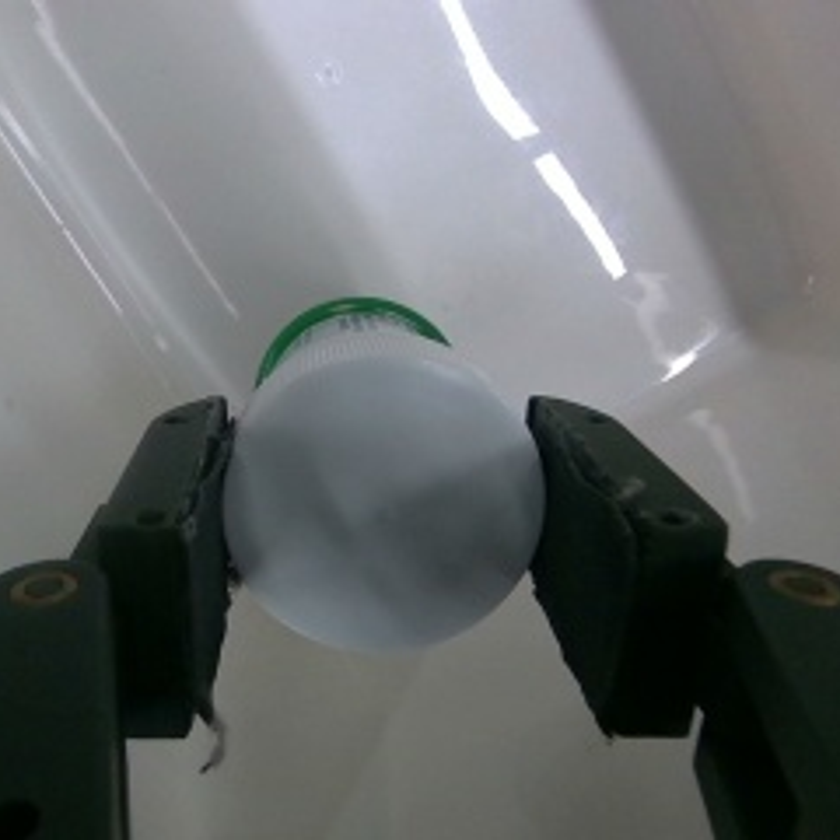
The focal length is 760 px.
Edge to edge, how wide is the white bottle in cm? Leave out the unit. 3.8
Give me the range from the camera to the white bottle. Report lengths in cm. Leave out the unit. 8.7
